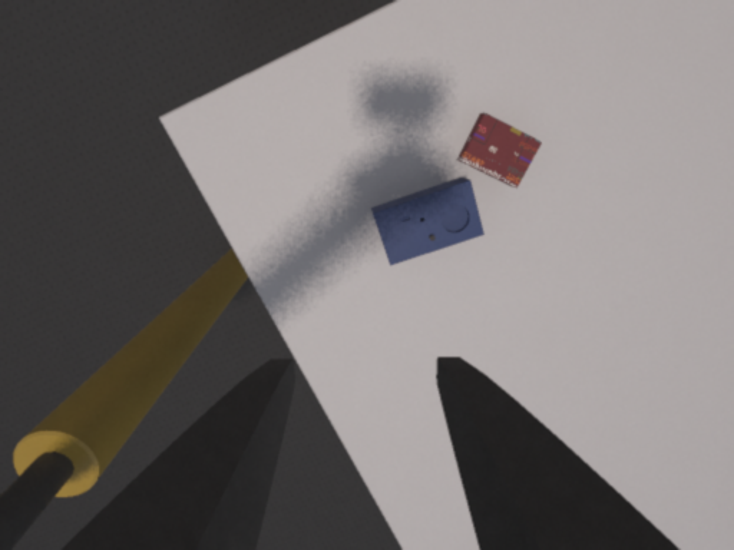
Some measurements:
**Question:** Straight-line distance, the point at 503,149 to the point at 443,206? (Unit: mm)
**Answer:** 76

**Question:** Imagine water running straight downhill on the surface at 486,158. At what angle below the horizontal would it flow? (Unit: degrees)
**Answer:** 0

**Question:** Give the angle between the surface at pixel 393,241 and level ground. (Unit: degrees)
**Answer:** 0

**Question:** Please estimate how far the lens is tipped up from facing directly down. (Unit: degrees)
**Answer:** 18

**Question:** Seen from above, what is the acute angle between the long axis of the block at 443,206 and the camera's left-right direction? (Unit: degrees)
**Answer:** 19

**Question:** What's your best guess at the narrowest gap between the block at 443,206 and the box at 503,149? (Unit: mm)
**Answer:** 12

